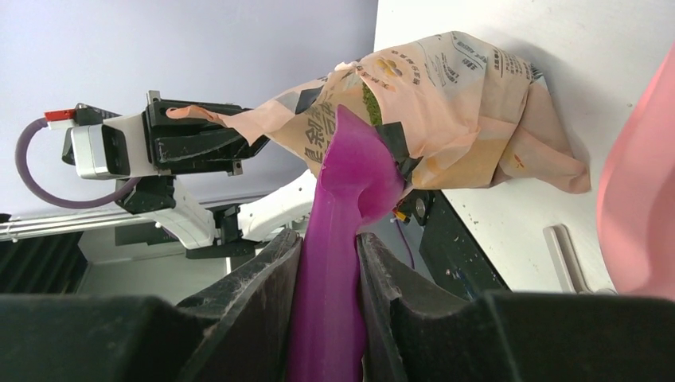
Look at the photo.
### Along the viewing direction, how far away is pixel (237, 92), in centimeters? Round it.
74 cm

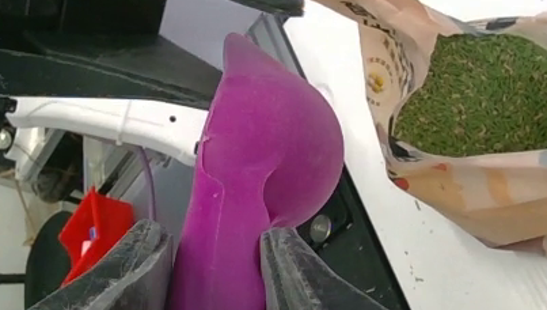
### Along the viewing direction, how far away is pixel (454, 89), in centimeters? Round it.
43 cm

